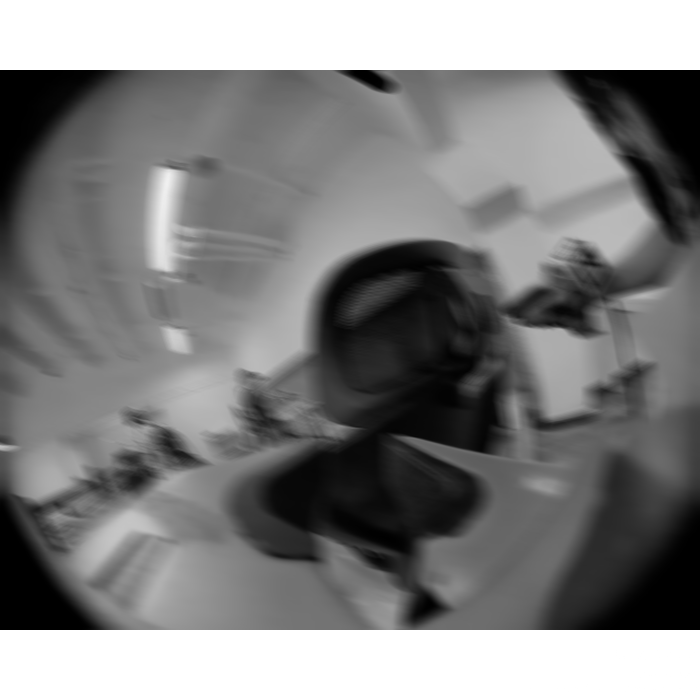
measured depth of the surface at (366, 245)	1.34m
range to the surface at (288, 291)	2.14m
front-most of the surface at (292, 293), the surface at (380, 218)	the surface at (380, 218)
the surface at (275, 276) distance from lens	2.23m
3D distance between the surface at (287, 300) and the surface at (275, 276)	0.46m
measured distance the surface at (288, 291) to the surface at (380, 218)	1.50m
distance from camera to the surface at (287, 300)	2.20m
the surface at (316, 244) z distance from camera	1.65m
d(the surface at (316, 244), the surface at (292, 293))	0.74m
